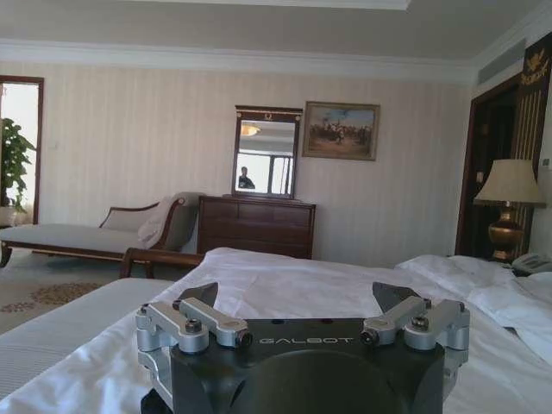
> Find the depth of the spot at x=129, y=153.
154.9 inches
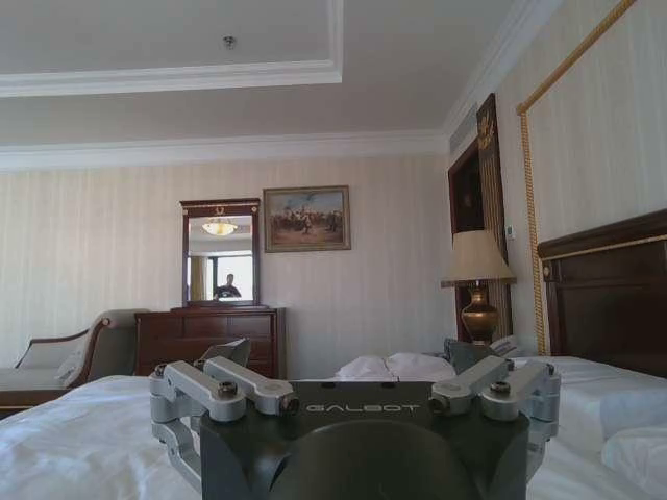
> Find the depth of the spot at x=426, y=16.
90.2 inches
